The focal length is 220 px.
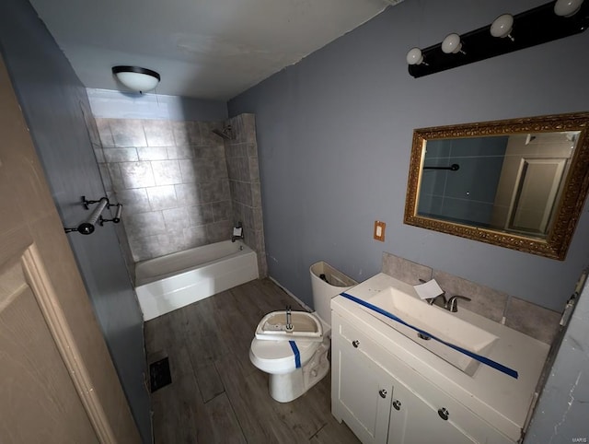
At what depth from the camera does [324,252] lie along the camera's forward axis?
73.0 inches

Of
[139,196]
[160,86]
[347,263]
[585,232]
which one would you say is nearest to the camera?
[585,232]

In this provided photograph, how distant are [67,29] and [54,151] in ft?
2.81

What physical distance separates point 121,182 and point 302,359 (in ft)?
8.53

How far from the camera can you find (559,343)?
502mm

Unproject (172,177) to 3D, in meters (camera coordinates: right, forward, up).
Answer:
(-1.51, 2.70, 0.55)

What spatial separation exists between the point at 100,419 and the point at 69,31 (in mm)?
1809

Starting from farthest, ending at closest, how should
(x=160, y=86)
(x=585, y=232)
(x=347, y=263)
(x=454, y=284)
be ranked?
(x=160, y=86) > (x=347, y=263) > (x=454, y=284) > (x=585, y=232)

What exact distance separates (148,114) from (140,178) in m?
0.72

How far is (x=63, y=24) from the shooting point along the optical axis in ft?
3.64

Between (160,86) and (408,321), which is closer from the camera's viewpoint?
(408,321)

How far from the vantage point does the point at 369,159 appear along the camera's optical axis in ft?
4.40

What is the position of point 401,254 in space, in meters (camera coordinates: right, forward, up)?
(0.64, 1.29, -0.19)

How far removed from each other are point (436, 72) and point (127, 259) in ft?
9.21

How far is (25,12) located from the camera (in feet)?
2.82

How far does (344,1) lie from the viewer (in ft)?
3.36

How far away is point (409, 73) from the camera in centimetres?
105

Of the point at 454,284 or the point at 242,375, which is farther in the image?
the point at 242,375

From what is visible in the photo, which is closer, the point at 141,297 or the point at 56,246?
the point at 56,246

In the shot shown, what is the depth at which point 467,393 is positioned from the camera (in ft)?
2.30

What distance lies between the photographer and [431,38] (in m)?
0.98

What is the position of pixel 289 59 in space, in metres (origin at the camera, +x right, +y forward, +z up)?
(-0.04, 1.64, 1.23)

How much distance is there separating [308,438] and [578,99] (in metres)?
1.93
